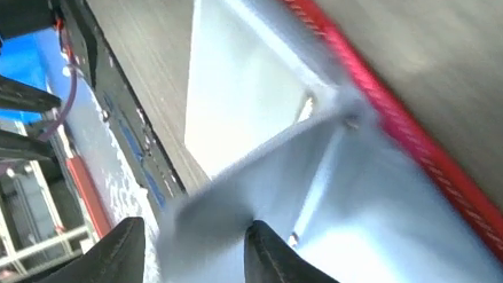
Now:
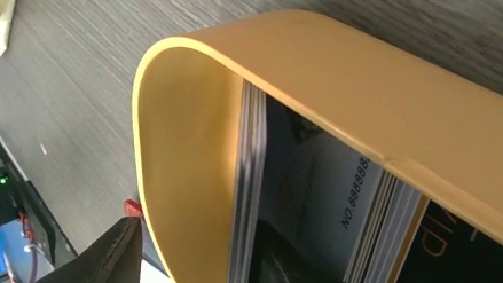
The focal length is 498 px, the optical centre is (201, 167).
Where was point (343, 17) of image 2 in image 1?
out of view
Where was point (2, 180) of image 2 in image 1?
out of view
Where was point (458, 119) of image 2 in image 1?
out of view
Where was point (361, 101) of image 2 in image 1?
out of view
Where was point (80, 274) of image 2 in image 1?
on the gripper
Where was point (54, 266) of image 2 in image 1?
[94, 91]
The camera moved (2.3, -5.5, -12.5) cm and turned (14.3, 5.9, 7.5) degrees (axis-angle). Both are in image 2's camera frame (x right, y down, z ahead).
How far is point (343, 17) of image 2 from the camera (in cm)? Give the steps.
Match in image 1: out of view, so can't triangulate
Depth by eye ≈ 12.7 cm
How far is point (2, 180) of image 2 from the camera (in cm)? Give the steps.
Match in image 1: out of view, so can't triangulate
Depth by eye ≈ 58.4 cm
